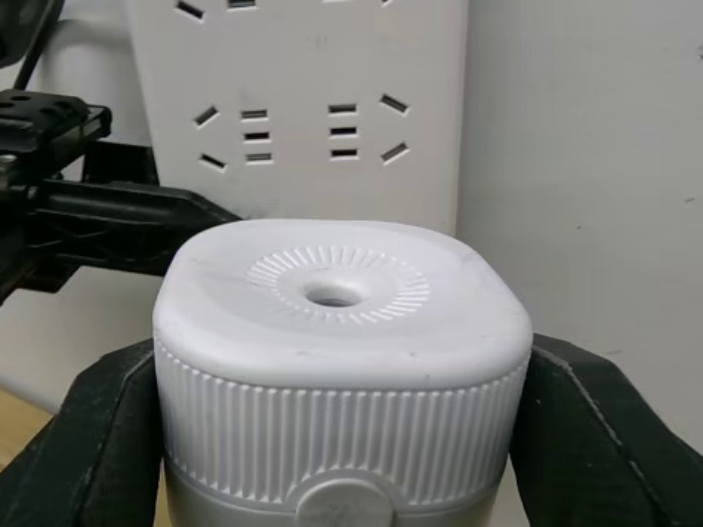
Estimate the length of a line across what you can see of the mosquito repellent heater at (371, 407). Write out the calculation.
Actual size ≈ 5.0 cm
Opposite edges: (160, 403), (516, 410)
Size in the image = √((516 - 160)² + (410 - 403)²) = 356 px
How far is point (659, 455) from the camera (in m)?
0.064
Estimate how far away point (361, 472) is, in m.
0.074
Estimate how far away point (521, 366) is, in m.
0.079
